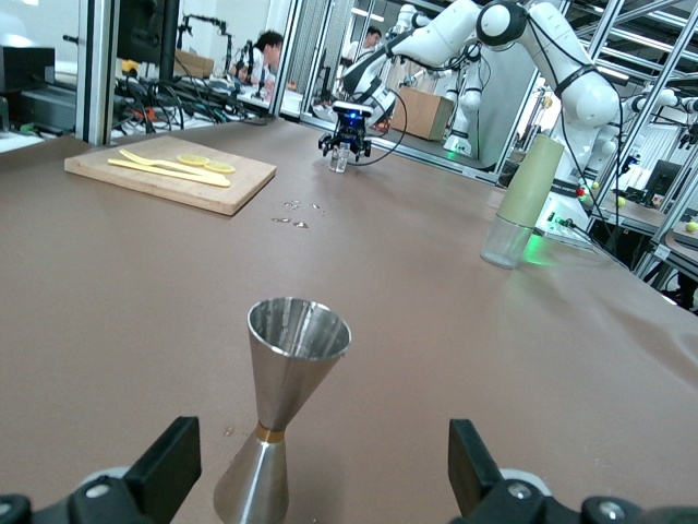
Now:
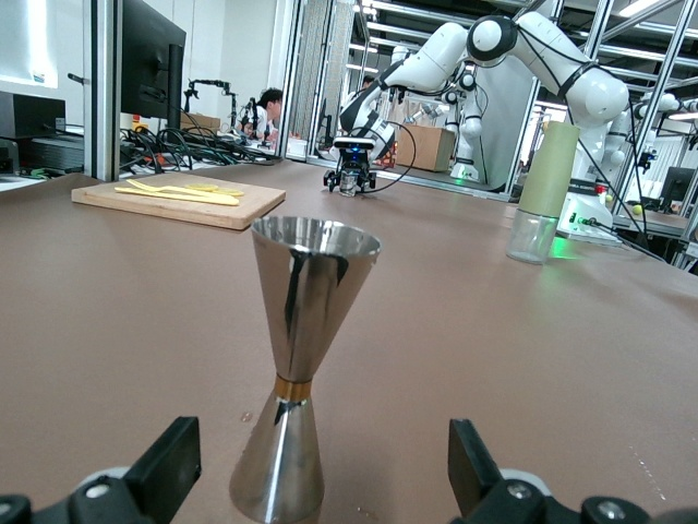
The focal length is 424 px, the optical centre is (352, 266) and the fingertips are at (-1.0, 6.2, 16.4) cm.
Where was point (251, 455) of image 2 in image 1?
[232, 478]
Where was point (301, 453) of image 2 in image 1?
[272, 481]
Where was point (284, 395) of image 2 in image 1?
[262, 439]
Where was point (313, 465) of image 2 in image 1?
[281, 488]
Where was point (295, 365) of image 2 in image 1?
[274, 419]
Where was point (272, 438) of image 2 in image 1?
[250, 468]
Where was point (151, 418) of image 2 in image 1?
[144, 421]
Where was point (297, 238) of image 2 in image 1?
[282, 327]
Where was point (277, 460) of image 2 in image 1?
[253, 486]
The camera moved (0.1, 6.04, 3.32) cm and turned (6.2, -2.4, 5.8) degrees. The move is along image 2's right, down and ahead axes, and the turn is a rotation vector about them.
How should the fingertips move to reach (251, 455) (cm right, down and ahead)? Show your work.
In image 1: (232, 478)
Lens distortion: small
Corrected for the turn = (232, 478) rotated by (-6.2, 2.4, -5.8) degrees = (269, 547)
Disparity in y = 547 − 455 = 92 px
Pixels from centre = 547 − 266 = 281 px
Depth = (focal length × move down − pixels from centre × move ahead) / disparity = (424 × 6.04 − 281 × 3.32) / 92 = (2560.96 − 932.92) / 92 = 1628.04 / 92 = 17.7 cm
Right of the camera = (x − centre x) × depth / focal length = (251 − 352) × 17.7 / 424 = -4.2 cm
Down from the camera = (y − centre y) × depth / focal length = (455 − 266) × 17.7 / 424 = 7.9 cm
Offset = (right, down, depth) − fingertips = (-4.2, 7.9, 17.7) − (-1.0, 6.2, 16.4) = (-3.2, 1.7, 1.3) cm
Between the fingers? maybe
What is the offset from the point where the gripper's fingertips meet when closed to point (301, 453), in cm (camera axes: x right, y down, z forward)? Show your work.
In image 1: (272, 481)
Lens distortion: small
Corrected for the turn = (272, 481) rotated by (-6.2, 2.4, -5.8) degrees = (311, 547)
Disparity in y = 547 − 453 = 94 px
Pixels from centre = 547 − 266 = 281 px
Depth = (focal length × move down − pixels from centre × move ahead) / disparity = (424 × 6.04 − 281 × 3.32) / 94 = (2560.96 − 932.92) / 94 = 1628.04 / 94 = 17.3 cm
Right of the camera = (x − centre x) × depth / focal length = (301 − 352) × 17.3 / 424 = -2.1 cm
Down from the camera = (y − centre y) × depth / focal length = (453 − 266) × 17.3 / 424 = 7.6 cm
Offset = (right, down, depth) − fingertips = (-2.1, 7.6, 17.3) − (-1.0, 6.2, 16.4) = (-1.1, 1.4, 0.9) cm
Between the fingers? maybe
